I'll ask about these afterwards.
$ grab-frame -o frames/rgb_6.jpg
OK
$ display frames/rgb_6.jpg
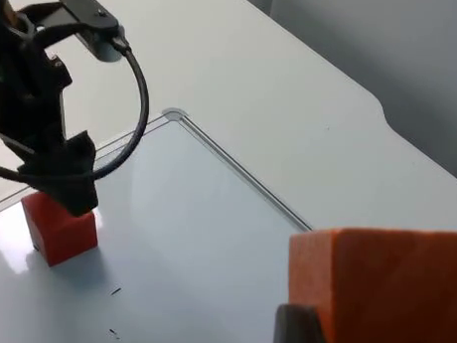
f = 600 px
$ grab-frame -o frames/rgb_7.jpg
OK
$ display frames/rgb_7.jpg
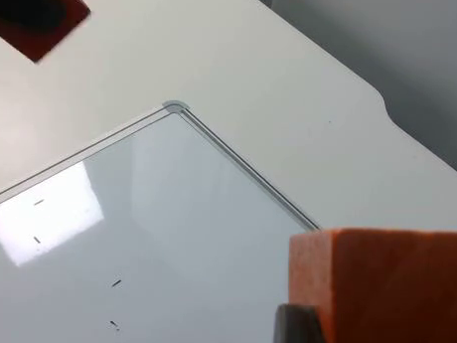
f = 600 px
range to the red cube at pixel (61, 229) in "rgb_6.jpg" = 52.6cm
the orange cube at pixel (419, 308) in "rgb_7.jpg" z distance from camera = 9.7cm
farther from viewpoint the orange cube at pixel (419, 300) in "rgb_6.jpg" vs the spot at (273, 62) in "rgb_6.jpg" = the spot at (273, 62) in "rgb_6.jpg"
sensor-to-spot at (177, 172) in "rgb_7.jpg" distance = 64.2cm
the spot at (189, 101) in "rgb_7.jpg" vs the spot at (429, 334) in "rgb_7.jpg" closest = the spot at (429, 334) in "rgb_7.jpg"
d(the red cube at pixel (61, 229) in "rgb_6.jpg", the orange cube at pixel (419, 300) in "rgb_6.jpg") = 46.4cm
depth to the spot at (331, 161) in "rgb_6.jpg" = 69.8cm
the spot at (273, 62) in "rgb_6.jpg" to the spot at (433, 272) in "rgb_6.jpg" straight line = 72.1cm
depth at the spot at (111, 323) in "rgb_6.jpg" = 52.6cm
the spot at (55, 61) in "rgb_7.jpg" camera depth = 73.1cm
